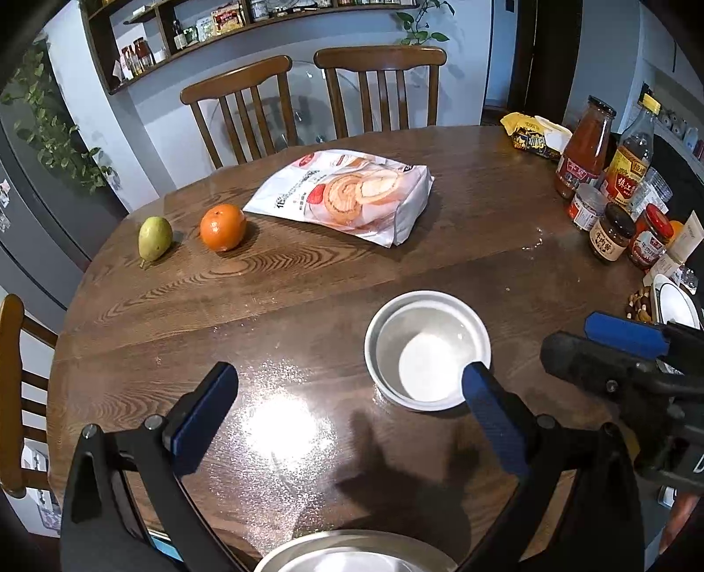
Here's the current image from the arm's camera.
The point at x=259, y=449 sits 19 cm from the camera.
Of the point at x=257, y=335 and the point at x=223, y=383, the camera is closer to the point at x=223, y=383.
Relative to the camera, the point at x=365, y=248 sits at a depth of 30 cm.
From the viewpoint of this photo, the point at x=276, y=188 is 36 cm away.
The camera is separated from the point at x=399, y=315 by 19 cm.
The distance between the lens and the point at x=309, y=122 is 111 cm.
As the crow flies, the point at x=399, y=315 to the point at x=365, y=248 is 13 cm.
